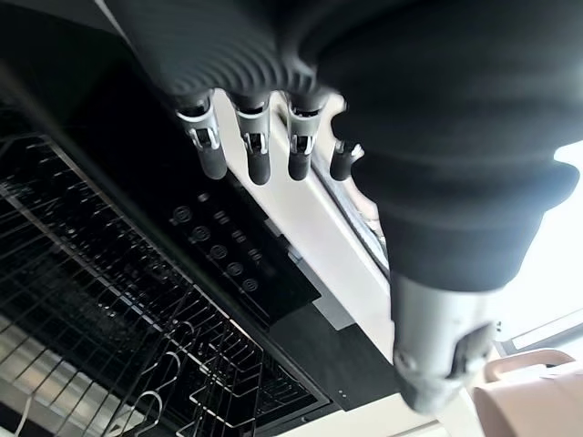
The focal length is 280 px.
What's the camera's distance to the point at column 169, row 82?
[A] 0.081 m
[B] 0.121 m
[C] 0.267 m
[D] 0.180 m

[A]

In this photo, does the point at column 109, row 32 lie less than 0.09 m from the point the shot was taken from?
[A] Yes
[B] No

[B]

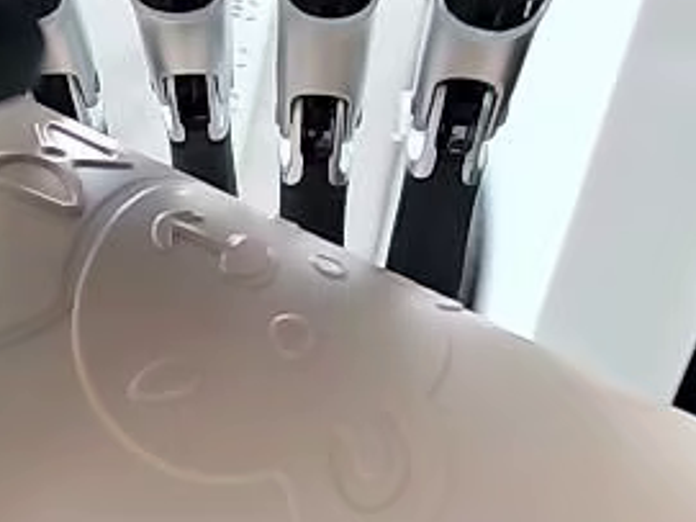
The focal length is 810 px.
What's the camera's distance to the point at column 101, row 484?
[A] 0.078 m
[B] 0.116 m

[A]

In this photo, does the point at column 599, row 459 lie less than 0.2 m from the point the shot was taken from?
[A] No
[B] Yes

[B]

